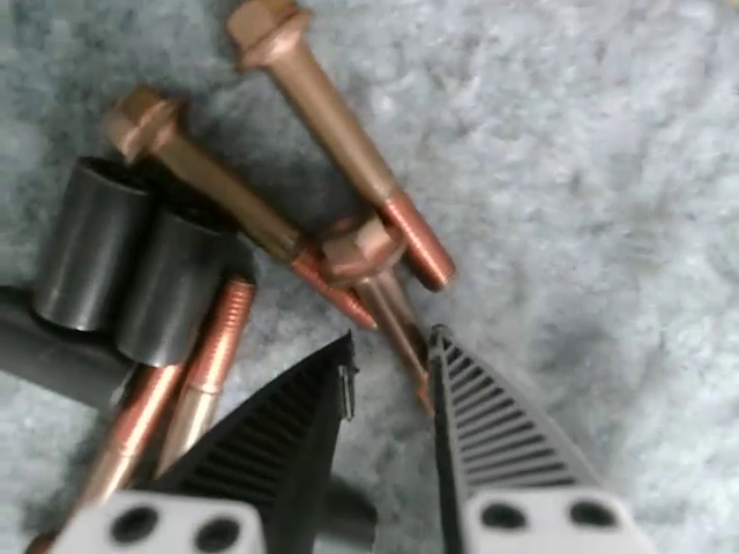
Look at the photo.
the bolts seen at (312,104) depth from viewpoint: 4.3 inches
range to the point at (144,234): 4.4 inches
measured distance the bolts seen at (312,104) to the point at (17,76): 2.4 inches
